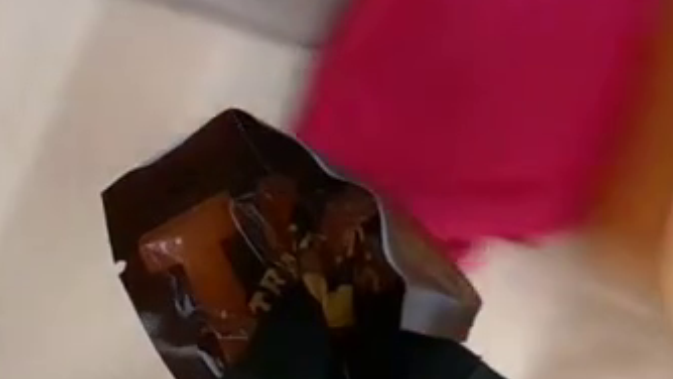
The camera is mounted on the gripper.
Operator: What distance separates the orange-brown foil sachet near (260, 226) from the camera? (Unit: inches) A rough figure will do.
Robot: 4 inches
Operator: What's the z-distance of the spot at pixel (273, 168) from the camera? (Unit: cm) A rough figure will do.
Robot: 11 centimeters
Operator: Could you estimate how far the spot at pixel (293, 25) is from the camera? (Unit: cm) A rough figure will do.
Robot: 26 centimeters
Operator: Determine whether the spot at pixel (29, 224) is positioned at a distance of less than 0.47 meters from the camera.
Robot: yes
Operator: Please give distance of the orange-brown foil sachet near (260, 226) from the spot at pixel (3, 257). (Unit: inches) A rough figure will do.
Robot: 7 inches
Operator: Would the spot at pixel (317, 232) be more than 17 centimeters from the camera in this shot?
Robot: no
